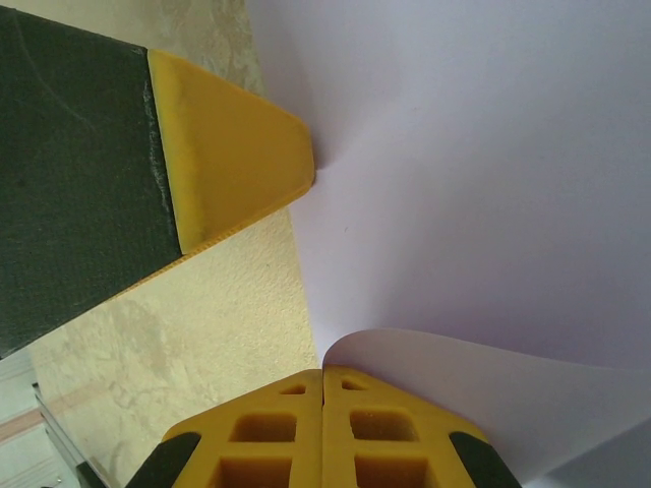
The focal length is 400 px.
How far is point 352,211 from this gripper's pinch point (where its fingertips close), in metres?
0.042

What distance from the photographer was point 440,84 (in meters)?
0.076

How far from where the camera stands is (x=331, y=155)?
0.098 metres

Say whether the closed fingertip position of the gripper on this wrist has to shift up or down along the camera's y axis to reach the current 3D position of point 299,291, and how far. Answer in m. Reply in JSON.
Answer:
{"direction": "up", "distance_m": 0.019}

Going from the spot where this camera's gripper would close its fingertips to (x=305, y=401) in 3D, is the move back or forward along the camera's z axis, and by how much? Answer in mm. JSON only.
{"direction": "back", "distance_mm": 20}

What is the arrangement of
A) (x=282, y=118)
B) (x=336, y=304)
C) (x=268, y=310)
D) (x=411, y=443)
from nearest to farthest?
(x=411, y=443)
(x=282, y=118)
(x=336, y=304)
(x=268, y=310)

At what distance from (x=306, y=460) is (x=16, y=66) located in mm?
75

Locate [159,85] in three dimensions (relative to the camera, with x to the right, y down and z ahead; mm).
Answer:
(-28, -27, 68)

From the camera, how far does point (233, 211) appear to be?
7.6 centimetres

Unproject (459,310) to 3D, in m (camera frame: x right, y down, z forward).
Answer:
(0.029, 0.015, 0.085)

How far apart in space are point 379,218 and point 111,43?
0.062 m

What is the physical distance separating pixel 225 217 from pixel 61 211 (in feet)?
0.088

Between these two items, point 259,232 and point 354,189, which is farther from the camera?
point 259,232

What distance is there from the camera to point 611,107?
59 mm

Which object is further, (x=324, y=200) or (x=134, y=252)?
(x=324, y=200)

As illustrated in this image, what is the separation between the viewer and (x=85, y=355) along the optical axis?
0.321 meters

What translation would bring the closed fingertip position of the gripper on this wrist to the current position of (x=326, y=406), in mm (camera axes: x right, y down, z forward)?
(0, -4, -22)

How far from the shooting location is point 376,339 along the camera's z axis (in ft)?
0.314

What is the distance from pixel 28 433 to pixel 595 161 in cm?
76.3

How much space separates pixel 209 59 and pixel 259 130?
0.056 meters

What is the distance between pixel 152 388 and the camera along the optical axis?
229 millimetres

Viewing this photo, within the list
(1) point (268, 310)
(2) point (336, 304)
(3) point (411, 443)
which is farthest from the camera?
(1) point (268, 310)

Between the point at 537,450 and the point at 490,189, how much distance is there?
0.050 metres

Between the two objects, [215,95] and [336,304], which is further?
[336,304]

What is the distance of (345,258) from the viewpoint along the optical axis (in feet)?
0.339

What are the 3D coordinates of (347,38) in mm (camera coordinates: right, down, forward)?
(5, -45, 87)

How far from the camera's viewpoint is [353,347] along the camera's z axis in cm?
10.0
